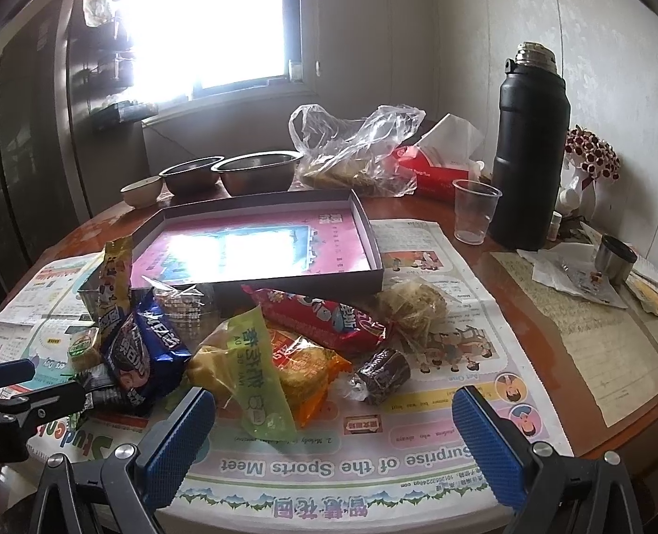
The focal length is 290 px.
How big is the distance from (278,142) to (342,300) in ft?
4.40

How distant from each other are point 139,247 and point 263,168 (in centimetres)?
22.9

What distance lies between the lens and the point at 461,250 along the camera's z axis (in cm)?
33.5

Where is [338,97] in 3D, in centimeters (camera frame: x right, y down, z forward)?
(4.0, -85.2, 126.6)

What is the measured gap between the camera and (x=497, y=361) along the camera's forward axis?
0.18m

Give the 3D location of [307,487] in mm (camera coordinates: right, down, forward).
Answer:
(-12, 113, 116)

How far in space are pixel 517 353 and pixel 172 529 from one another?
27.0 cm

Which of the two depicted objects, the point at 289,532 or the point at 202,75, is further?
the point at 202,75

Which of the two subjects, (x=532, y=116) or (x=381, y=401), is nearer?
(x=381, y=401)

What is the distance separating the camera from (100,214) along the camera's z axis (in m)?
0.63

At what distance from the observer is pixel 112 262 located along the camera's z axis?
18.7 centimetres

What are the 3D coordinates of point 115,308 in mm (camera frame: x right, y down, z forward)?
(-171, 27, 184)

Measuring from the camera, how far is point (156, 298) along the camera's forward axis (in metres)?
0.18

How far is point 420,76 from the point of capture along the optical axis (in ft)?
4.01

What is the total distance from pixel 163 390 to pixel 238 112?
1440 millimetres

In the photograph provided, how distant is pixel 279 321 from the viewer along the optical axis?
7.66 inches

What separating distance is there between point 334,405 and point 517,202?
334 mm

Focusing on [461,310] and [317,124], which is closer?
[461,310]

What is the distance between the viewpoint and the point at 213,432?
0.472ft

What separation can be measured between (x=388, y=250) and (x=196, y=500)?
303mm

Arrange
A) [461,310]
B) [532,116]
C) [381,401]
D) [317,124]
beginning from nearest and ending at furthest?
1. [381,401]
2. [461,310]
3. [532,116]
4. [317,124]

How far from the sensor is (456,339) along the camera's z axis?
0.677 ft

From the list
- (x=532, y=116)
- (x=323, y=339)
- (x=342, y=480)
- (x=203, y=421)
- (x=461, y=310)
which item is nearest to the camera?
(x=203, y=421)
